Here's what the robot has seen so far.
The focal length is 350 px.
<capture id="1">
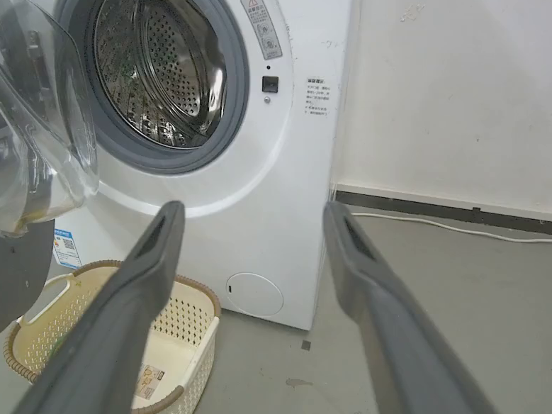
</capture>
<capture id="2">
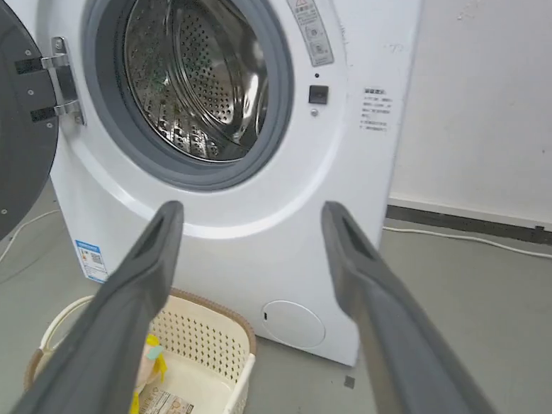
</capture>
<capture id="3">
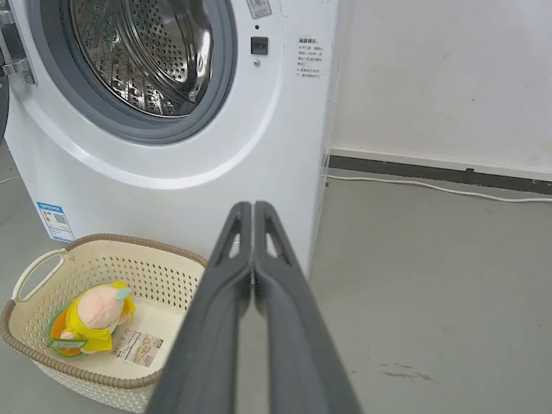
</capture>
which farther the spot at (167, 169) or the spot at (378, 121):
The spot at (378, 121).
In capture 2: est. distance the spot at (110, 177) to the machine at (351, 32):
47 cm.
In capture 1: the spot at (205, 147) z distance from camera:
55 cm.
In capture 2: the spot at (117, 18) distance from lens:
48 cm.
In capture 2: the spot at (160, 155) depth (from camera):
58 cm.
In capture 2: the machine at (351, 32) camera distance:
36 cm.
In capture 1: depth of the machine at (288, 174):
52 cm.
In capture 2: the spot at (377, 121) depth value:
39 cm.
